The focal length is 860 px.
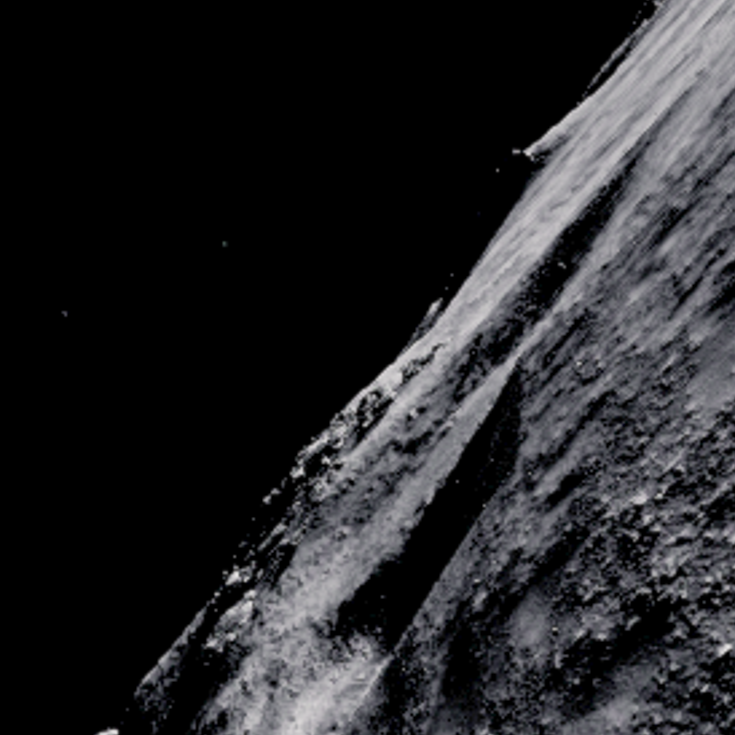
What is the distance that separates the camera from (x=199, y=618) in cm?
4144

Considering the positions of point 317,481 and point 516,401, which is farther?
point 317,481

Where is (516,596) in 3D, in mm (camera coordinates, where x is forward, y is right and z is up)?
(7087, 1288, -1984)

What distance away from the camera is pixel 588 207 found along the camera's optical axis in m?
26.1

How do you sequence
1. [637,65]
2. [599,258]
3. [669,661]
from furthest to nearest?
1. [637,65]
2. [599,258]
3. [669,661]

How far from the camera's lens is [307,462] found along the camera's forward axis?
4143 centimetres

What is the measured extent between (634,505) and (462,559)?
4.80 meters

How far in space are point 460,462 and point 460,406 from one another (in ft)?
25.6

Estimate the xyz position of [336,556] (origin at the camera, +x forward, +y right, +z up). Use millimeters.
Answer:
(28499, -1015, -6507)

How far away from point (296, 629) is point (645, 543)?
2221 cm

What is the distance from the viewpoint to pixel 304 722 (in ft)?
56.3

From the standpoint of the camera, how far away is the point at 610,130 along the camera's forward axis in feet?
161

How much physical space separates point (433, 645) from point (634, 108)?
4094 cm

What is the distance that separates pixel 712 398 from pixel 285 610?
999 inches

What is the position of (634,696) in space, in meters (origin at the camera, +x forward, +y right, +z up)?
(4.10, 1.38, -1.69)

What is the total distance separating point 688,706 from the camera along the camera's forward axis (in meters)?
3.58

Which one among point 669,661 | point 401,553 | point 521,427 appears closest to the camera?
point 669,661

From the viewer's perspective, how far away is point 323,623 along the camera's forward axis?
77.7ft

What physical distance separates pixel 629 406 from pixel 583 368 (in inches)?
107

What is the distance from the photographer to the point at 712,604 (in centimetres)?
391

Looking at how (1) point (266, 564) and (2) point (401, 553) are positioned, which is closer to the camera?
(2) point (401, 553)

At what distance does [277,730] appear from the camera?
1946 centimetres

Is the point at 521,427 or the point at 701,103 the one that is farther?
the point at 701,103
